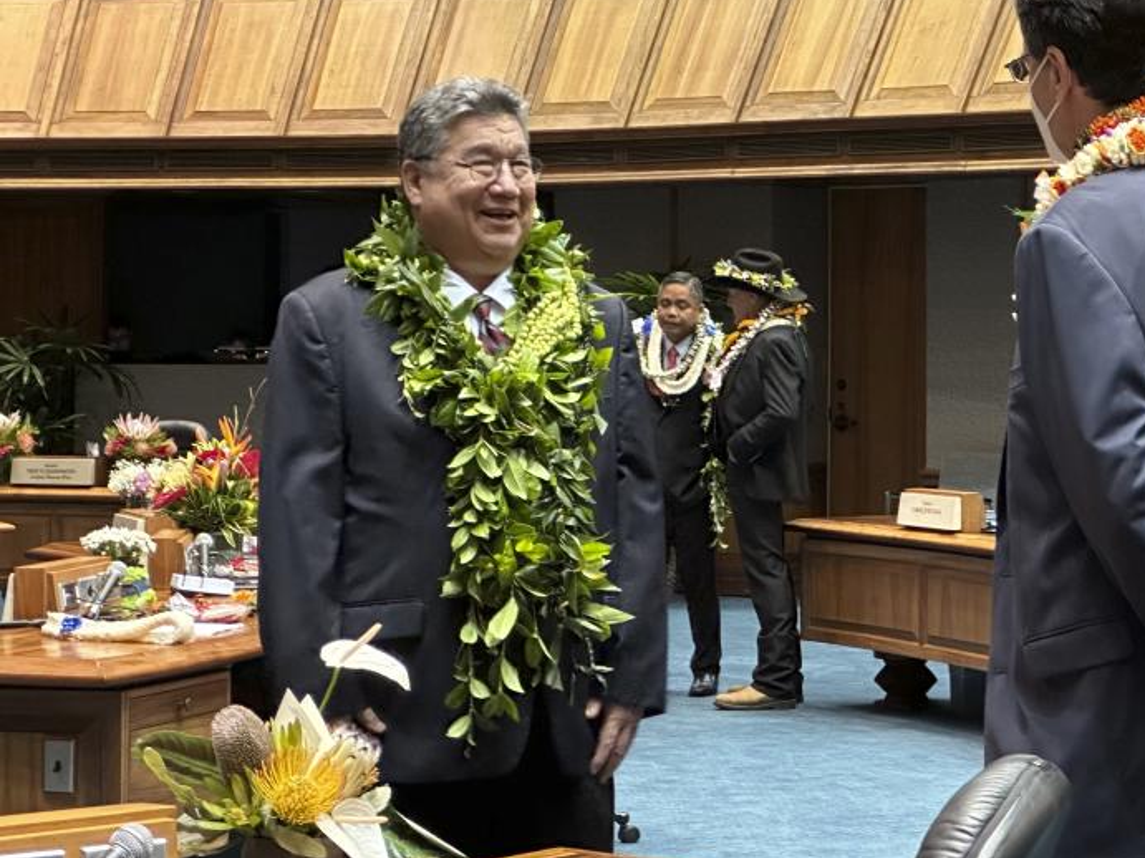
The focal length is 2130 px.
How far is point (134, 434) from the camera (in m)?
7.63
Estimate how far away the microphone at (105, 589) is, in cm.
534.0
